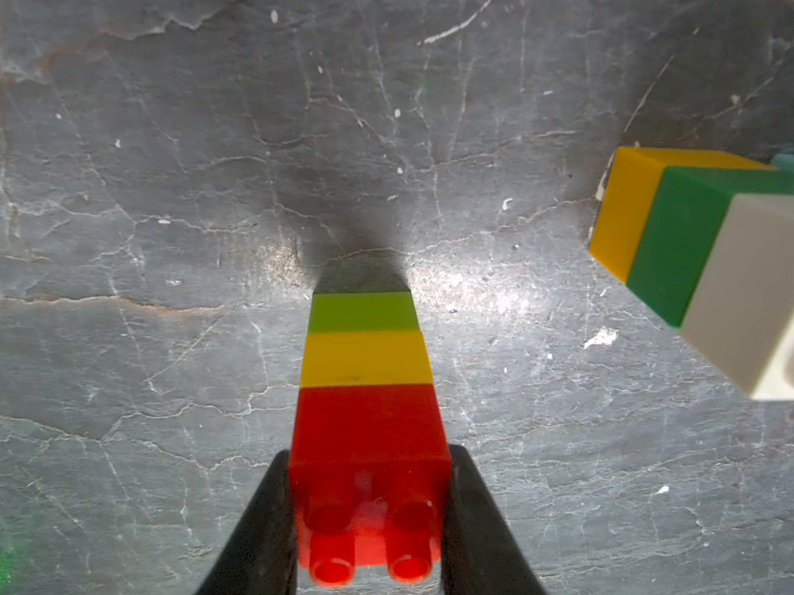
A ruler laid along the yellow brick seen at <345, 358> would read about 1.2 inches.
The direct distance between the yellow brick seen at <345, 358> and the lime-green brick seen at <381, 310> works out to 0.8 inches.
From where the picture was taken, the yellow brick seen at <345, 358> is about 4.1 inches away.
